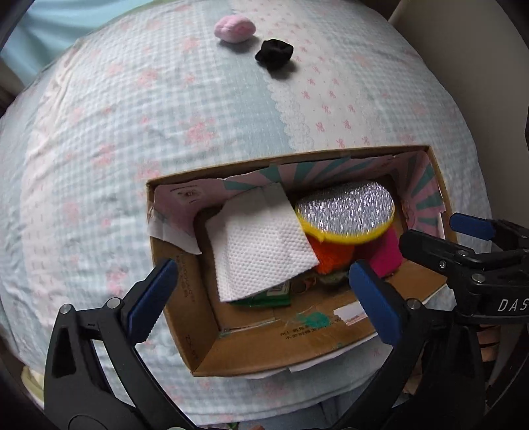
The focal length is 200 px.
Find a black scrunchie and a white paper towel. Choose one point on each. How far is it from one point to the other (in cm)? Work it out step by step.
Black scrunchie: at (274, 55), depth ~ 26.2 cm
White paper towel: at (261, 244), depth ~ 19.0 cm
Gap across the image ~ 27.5 cm
Depth gap = 26.2 - 19.0 = 7.2 cm
Distance = sqrt(gap across the image**2 + depth gap**2) = sqrt(27.5**2 + 7.2**2) = 28.4 cm
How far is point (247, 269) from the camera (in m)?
0.188
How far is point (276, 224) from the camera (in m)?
0.194
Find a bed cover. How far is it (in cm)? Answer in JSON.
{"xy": [132, 139], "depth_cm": 24.8}
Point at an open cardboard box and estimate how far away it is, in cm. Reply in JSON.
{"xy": [281, 347], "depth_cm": 15.0}
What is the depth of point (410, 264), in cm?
22.5
